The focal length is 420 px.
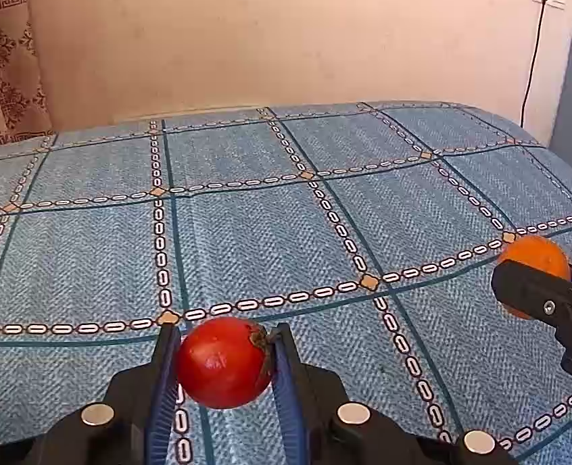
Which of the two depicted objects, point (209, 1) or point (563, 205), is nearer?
point (563, 205)

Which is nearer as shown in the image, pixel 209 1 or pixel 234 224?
pixel 234 224

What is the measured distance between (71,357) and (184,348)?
0.13m

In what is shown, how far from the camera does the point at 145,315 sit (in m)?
0.23

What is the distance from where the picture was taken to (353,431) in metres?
0.07

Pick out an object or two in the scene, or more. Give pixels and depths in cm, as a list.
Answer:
- bed (295, 209): 31.2 cm
- red fruit (225, 363): 10.4 cm

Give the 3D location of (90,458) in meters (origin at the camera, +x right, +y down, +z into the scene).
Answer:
(-0.035, 0.043, 0.063)

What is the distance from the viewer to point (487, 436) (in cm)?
7.1

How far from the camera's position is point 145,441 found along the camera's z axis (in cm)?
7.1

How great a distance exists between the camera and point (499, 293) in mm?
166

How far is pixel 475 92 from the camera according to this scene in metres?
1.18

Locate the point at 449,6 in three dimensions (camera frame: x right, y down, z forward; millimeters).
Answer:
(493, -635, 1003)

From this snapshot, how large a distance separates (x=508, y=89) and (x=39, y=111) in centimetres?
141.1

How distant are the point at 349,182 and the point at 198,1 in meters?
0.78

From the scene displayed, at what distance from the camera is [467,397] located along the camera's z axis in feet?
0.65

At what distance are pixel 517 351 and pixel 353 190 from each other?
7.17 inches

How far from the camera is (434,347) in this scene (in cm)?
22.3

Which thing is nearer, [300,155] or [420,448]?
[420,448]
